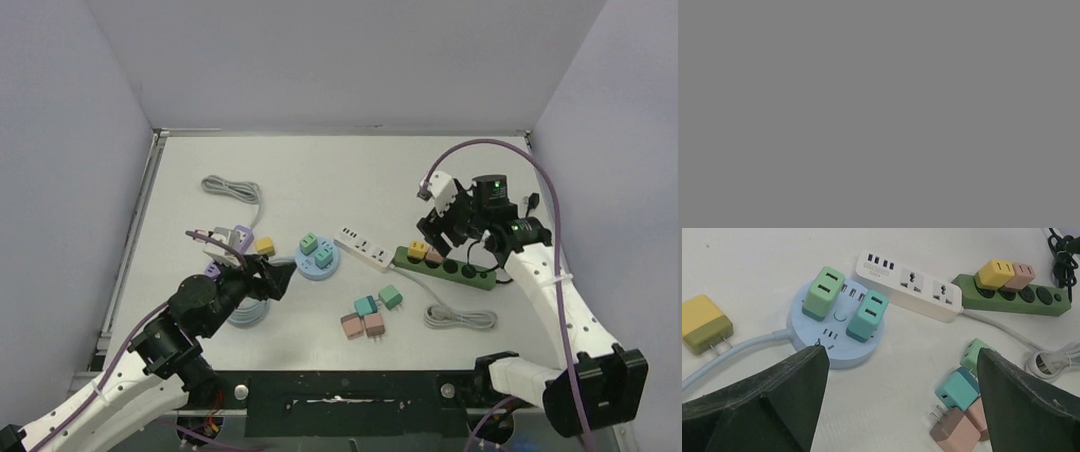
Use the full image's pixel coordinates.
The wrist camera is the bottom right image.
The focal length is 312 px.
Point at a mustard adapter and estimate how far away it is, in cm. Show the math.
Position in the image: (697, 323)
Opposite edges: (685, 301), (713, 345)
Size in the image = √((713 − 685)² + (345 − 301)²) = 52 px
True size ≈ 4.8 cm
Distance = focal length × true size / size in the image = 312 × 4.8 / 52 = 28.8 cm
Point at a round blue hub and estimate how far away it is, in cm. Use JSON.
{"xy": [837, 326], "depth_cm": 34.4}
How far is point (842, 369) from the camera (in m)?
0.353
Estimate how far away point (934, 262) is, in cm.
50.6
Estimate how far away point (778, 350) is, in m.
0.332
